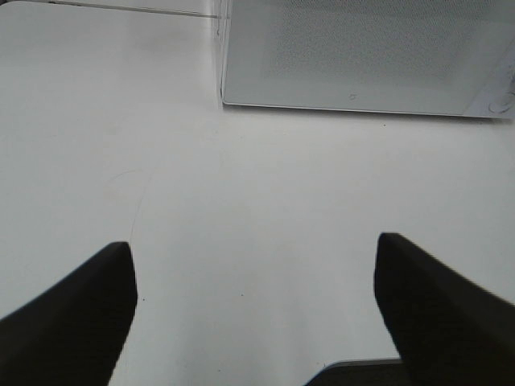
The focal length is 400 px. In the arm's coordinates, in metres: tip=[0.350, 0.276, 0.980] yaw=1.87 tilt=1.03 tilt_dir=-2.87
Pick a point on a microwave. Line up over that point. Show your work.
Microwave: pixel (354, 52)
Spot straight below the gripper: below the image
Error right in the image ~ 0.130 m
Error up in the image ~ 0.358 m
Image right, in the arm's axes = (cos(yaw), sin(yaw)) = (cos(1.87), sin(1.87)) = (-0.295, 0.956)
Image up, in the arm's axes = (-sin(yaw), cos(yaw)) = (-0.956, -0.295)
Move = error right * image right + error up * image up = 0.130 * (-0.295, 0.956) + 0.358 * (-0.956, -0.295) = (-0.381, 0.019) m
Goal = tip + move = (0.350, 0.276) + (-0.381, 0.019) = (-0.031, 0.295) m
Length of the move = sqrt((-0.381)**2 + 0.019**2) = 0.381 m
Already lined up (within 0.02 m)? 0.381 >= 0.02, so no
